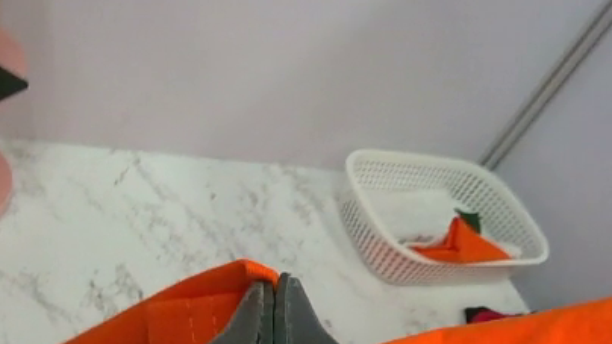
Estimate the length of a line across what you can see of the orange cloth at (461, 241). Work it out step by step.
True size ≈ 6.4 cm
Edge pixels: (461, 218), (461, 262)
Apparent size = 262 - 218 = 44 px
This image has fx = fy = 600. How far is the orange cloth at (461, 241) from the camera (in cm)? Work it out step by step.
Distance = focal length × true size / apparent size = 600 × 6.4 / 44 = 87.3 cm
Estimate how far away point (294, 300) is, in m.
0.120
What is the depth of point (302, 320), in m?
0.108
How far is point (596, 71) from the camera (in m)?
0.977
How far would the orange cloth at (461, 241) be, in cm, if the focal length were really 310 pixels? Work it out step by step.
Distance = focal length × true size / apparent size = 310 × 6.4 / 44 = 45.1 cm
